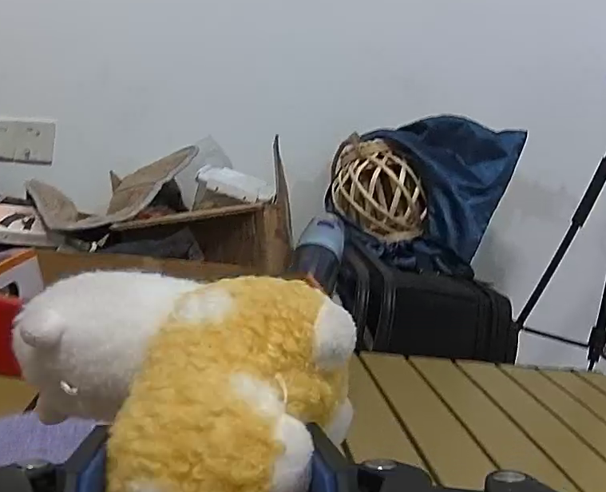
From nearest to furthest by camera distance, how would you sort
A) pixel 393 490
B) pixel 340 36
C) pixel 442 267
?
pixel 393 490 < pixel 442 267 < pixel 340 36

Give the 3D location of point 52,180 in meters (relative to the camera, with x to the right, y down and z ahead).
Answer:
(-0.530, -0.149, 1.185)

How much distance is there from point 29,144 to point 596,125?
1328 mm

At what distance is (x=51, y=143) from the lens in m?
1.175

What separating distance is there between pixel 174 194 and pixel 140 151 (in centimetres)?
34.3

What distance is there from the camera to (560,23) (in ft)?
4.229

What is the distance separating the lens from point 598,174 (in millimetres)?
1075

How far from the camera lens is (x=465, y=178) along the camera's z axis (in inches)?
42.51

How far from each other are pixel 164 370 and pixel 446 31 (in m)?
1.291

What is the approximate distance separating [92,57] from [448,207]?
78.5 cm

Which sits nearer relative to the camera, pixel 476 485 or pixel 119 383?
pixel 119 383

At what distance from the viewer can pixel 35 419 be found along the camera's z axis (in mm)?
301

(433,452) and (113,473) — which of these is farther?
(433,452)

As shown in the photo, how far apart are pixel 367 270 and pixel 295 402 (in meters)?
0.603

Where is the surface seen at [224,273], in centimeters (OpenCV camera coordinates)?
(-9.3, 3.3, 70.1)

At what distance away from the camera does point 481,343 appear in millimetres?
909

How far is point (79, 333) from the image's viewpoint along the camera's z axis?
16.1 cm

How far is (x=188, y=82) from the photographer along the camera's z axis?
1.199 meters

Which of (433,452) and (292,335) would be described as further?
(433,452)

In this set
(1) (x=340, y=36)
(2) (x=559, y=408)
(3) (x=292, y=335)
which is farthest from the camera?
(1) (x=340, y=36)

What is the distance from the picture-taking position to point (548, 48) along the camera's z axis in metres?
1.292

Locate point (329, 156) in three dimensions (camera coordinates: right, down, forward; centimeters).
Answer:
(5.8, -19.0, 125.5)

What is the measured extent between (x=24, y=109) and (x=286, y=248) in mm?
697
